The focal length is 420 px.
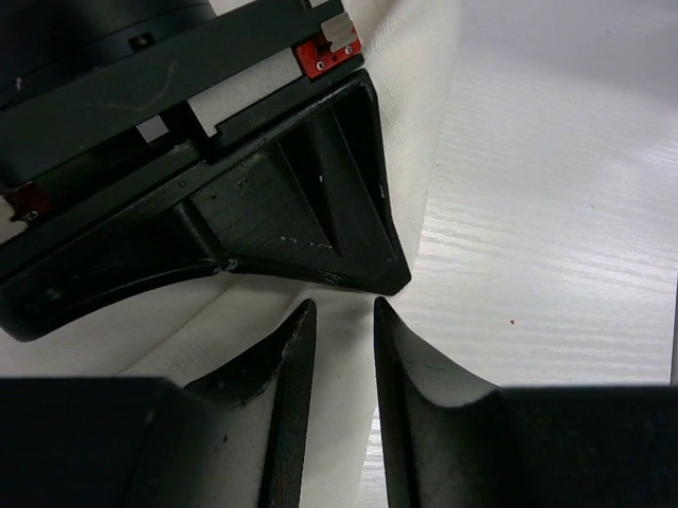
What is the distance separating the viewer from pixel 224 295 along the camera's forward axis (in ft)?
0.531

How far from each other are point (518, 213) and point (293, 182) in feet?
0.398

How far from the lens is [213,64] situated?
0.082 m

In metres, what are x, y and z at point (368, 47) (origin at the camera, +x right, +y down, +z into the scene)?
(0.010, -0.091, 0.181)

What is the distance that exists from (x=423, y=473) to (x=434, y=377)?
0.072ft

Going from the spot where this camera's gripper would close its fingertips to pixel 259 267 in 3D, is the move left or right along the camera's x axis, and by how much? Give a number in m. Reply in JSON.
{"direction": "left", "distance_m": 0.022}

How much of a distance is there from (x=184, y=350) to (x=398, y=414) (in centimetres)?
10.8

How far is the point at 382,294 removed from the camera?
160 mm

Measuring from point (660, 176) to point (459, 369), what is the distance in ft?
0.648

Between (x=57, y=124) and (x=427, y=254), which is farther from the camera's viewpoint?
(x=427, y=254)

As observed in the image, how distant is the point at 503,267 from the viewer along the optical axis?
0.189 m

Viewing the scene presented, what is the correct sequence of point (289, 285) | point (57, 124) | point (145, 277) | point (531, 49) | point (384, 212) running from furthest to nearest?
1. point (531, 49)
2. point (289, 285)
3. point (384, 212)
4. point (145, 277)
5. point (57, 124)

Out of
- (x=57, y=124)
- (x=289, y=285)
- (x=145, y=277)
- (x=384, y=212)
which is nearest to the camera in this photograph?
(x=57, y=124)

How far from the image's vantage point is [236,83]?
0.293 feet

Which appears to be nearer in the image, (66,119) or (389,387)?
(66,119)

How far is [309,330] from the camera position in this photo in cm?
12.8

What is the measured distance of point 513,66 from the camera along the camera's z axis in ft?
0.646

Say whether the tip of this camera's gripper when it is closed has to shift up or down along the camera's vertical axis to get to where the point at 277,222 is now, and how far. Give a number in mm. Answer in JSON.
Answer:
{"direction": "up", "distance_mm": 28}

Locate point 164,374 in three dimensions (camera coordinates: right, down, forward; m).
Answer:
(-0.068, 0.045, 0.155)

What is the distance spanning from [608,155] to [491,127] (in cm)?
6.6

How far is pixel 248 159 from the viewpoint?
104mm

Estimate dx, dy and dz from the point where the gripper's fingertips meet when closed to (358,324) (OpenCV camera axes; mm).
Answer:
(7, 10, 24)

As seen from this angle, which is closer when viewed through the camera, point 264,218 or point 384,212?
point 264,218

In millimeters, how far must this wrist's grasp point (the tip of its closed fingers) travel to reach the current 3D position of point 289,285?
28

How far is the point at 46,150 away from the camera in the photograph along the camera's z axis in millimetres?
66

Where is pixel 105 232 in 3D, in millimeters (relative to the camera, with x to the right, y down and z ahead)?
(-46, -4, 79)

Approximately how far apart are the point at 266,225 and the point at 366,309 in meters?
0.075
